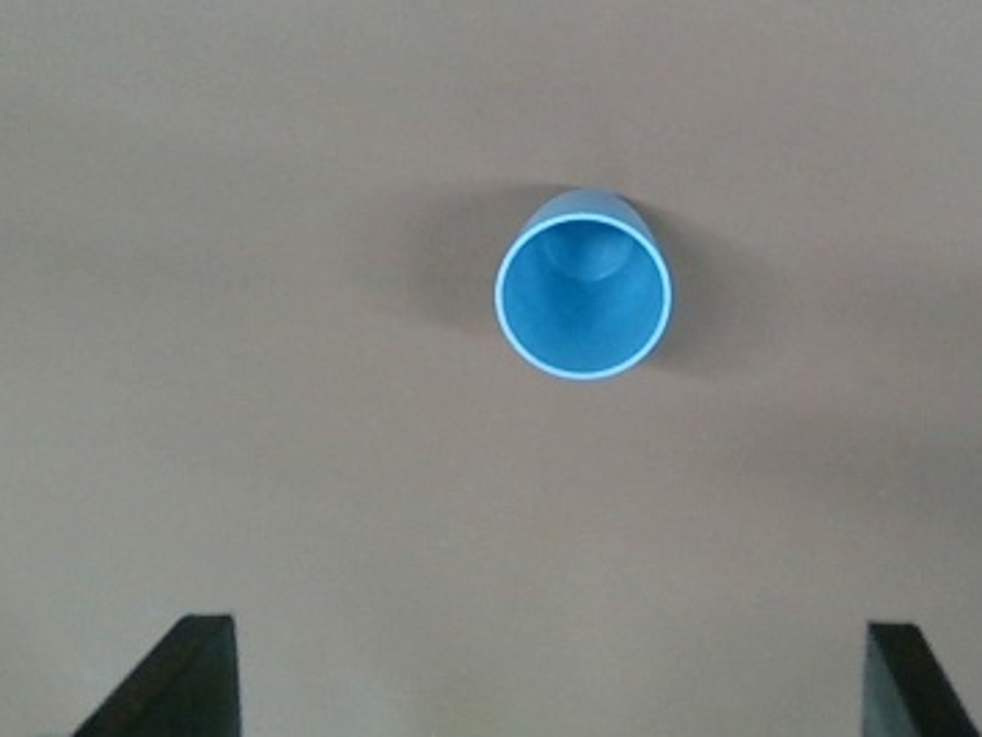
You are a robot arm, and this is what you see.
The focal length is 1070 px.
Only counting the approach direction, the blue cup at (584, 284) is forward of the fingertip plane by 41.1 centimeters.
